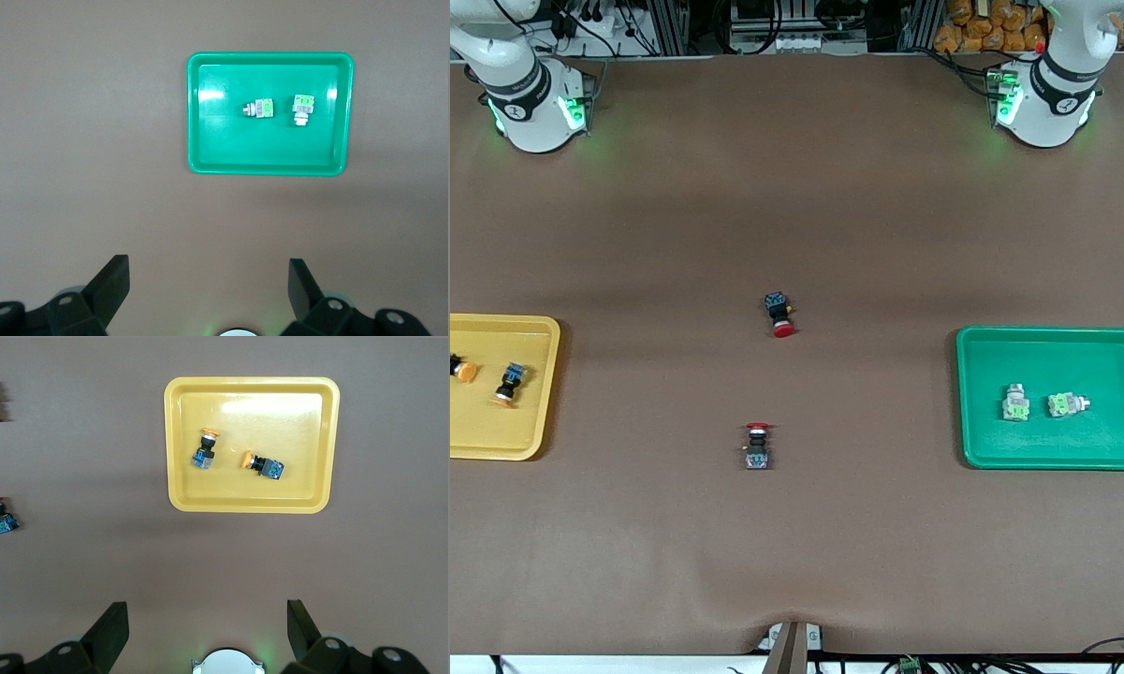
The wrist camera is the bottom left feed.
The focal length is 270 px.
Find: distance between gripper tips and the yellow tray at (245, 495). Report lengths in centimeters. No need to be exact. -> 44 centimeters
